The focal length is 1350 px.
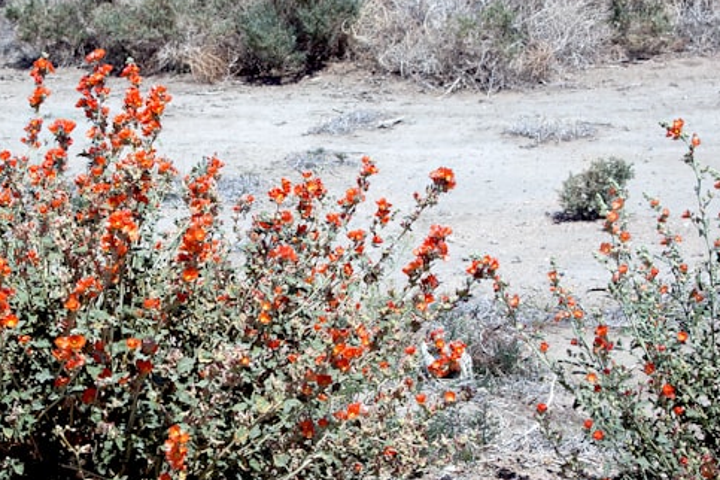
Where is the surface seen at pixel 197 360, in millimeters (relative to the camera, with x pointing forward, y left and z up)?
(3698, 448, -331)

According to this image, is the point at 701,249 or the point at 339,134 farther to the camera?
the point at 339,134

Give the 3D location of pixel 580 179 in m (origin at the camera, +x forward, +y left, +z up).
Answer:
(8.41, -1.35, 0.37)

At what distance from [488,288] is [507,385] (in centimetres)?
163

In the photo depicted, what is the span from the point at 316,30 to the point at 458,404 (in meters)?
8.67

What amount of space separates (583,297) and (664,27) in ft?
25.6

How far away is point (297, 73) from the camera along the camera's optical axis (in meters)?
13.4

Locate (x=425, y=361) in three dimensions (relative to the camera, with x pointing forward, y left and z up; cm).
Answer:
(534, -26, -48)

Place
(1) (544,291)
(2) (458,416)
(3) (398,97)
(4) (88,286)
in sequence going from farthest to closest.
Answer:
1. (3) (398,97)
2. (1) (544,291)
3. (2) (458,416)
4. (4) (88,286)

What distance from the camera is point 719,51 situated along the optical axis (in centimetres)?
1375

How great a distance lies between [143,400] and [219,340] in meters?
0.29

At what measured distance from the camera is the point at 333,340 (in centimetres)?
361

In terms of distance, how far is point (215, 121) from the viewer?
1155 cm

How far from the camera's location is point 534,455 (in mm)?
4866

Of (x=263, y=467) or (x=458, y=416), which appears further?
(x=458, y=416)

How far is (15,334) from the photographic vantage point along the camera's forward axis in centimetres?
353

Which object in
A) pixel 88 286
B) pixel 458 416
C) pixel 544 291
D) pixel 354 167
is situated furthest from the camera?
pixel 354 167

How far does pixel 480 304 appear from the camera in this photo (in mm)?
6612

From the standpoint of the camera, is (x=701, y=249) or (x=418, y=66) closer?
(x=701, y=249)

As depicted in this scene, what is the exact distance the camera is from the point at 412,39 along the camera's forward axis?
42.8ft

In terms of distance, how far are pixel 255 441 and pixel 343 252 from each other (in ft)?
2.54

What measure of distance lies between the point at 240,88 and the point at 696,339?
9489 millimetres

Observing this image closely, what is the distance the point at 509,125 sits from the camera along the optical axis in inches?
432
